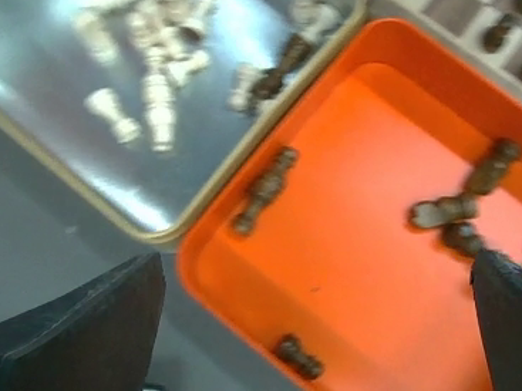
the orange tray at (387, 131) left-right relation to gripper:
Right.
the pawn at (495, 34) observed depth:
321 millimetres.
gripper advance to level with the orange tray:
171 millimetres.
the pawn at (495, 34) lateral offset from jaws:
Right 104 millimetres.
